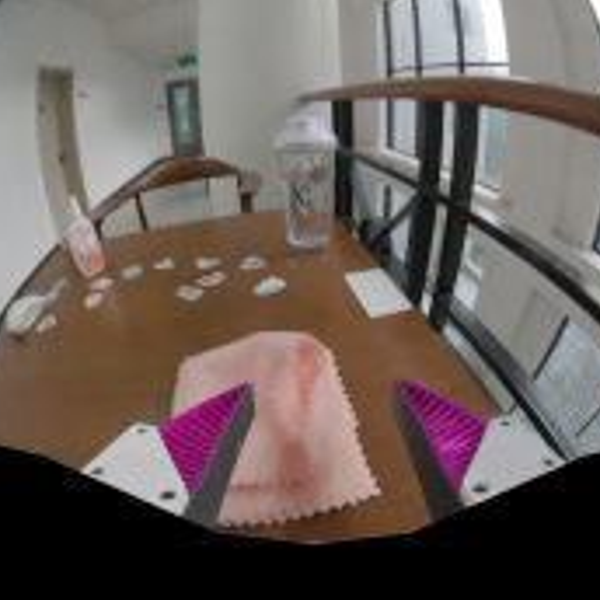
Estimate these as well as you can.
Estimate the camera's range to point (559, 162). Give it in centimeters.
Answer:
185.6 centimeters.
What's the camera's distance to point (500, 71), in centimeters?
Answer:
228.1 centimeters.
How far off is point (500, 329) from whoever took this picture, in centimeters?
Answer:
265.4 centimeters.
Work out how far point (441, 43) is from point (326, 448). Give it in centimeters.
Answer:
517.4 centimeters.
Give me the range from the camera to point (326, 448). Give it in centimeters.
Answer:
19.6 centimeters.
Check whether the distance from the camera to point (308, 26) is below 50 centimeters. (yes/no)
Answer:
No.
